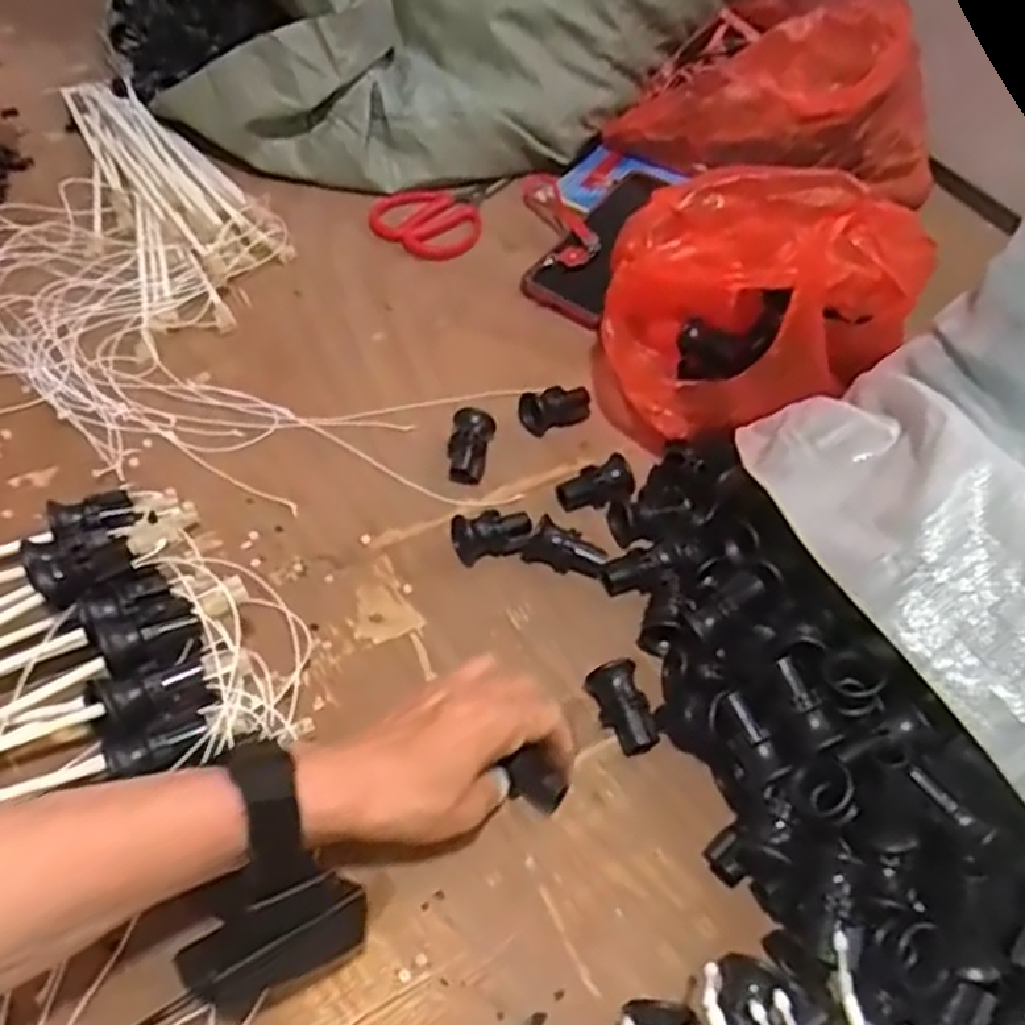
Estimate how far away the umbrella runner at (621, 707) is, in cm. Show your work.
Edges: (606, 662), (638, 754)
Real size ≈ 5.2 cm
Size in pixels = √((638 − 606)² + (754 − 662)²) = 97 px
Focal length ≈ 910 px
Depth = focal length × real size / size in pixels = 910 × 5.2 / 97 = 48.8 cm
